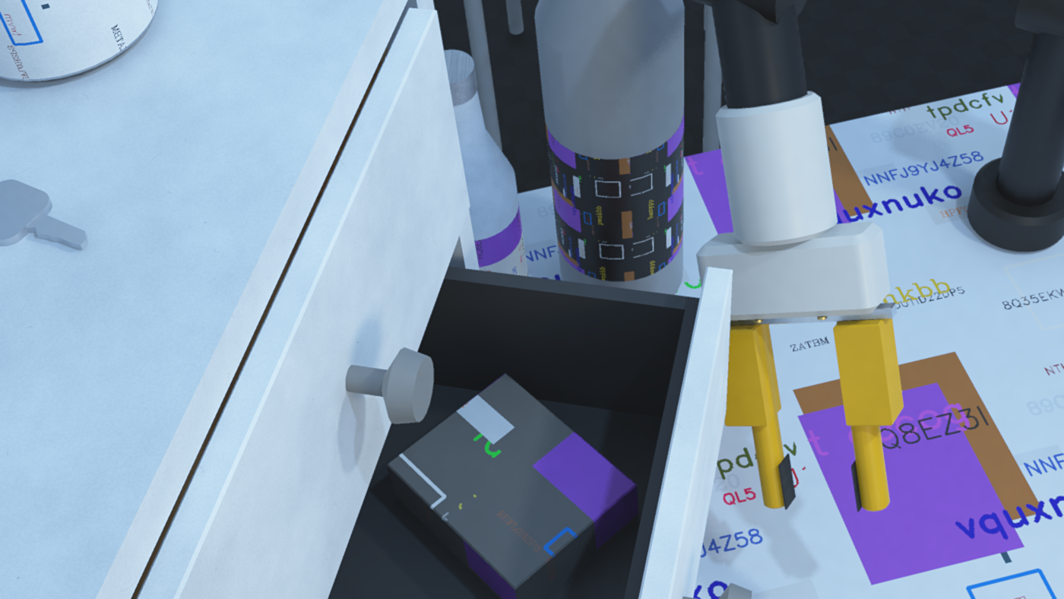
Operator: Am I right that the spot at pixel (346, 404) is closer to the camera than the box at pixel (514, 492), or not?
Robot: yes
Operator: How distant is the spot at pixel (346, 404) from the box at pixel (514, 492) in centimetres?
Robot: 16.9
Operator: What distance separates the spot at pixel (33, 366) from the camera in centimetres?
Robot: 40.4
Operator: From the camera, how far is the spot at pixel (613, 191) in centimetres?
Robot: 84.0
